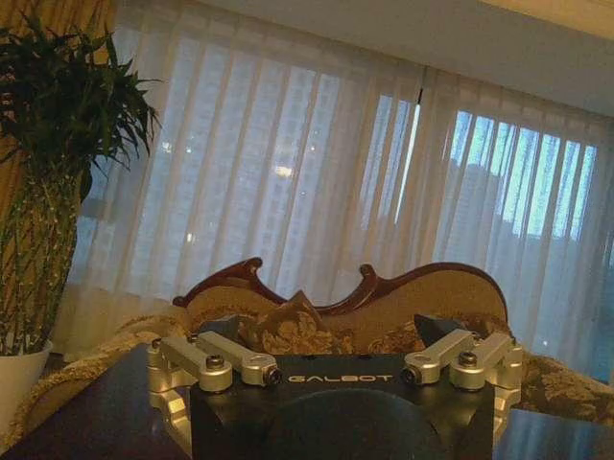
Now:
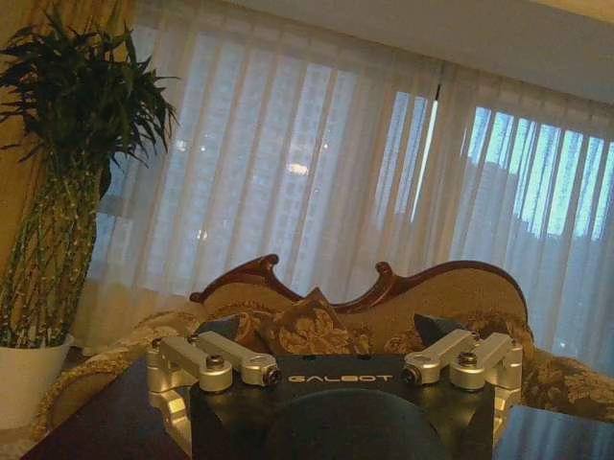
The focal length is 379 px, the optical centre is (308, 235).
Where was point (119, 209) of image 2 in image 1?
[101, 212]
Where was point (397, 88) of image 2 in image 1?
[381, 92]
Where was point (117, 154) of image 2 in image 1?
[98, 157]
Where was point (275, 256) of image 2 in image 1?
[259, 259]
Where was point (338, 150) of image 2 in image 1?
[322, 153]
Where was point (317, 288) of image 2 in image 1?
[300, 291]
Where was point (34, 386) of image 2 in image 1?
[11, 394]
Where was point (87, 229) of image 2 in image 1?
[67, 233]
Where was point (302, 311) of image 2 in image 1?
[286, 314]
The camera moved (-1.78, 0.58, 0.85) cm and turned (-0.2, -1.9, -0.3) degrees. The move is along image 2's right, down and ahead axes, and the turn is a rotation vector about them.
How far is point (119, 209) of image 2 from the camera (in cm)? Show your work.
Match in image 1: (101, 212)
Lens distortion: small
Corrected for the turn = (101, 212) rotated by (0.2, 1.9, 0.3) degrees = (117, 210)
Disparity in x = 117 - 119 = -2 px, too small to triangulate
Depth by eye ≈ 239.1 cm
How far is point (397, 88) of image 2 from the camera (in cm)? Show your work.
Match in image 1: (381, 92)
Lens distortion: small
Corrected for the turn = (381, 92) rotated by (0.2, 1.9, 0.3) degrees = (395, 90)
Disparity in x = 395 - 397 = -2 px, too small to triangulate
Depth by eye ≈ 253.0 cm
